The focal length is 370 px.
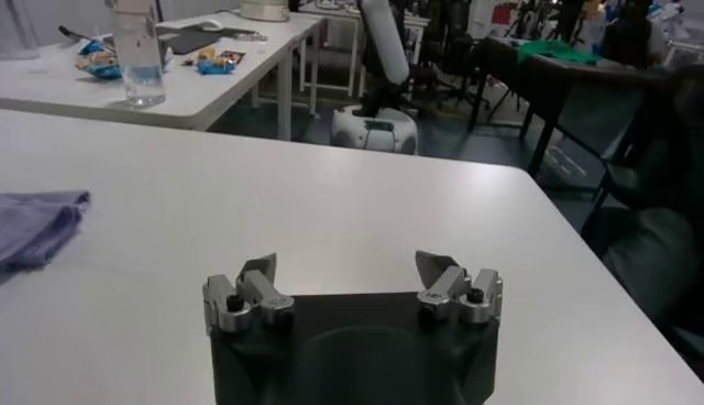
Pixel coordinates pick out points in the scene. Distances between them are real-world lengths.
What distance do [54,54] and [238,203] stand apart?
90.3 centimetres

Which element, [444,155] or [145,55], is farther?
[444,155]

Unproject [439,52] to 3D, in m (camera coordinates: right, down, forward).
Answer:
(0.809, -1.497, 3.525)

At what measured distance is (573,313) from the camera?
341 millimetres

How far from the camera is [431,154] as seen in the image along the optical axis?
2655 mm

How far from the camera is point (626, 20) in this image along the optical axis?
3719mm

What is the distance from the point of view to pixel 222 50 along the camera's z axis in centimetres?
122.2

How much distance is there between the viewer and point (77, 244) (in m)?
0.35

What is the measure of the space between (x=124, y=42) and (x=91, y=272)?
49.3 centimetres

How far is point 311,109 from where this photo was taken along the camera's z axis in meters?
3.10

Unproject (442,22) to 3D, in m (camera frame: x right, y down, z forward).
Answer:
(0.831, -1.763, 3.478)

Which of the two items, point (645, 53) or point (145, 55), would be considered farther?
point (645, 53)

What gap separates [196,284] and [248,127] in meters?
2.56

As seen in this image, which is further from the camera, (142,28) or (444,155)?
(444,155)

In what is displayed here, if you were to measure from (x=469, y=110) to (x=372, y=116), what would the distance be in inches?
67.33

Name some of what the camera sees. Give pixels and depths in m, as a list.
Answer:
- shirt [39, 225]: 0.355 m

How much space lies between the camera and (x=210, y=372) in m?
0.26

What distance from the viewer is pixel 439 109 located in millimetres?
3609
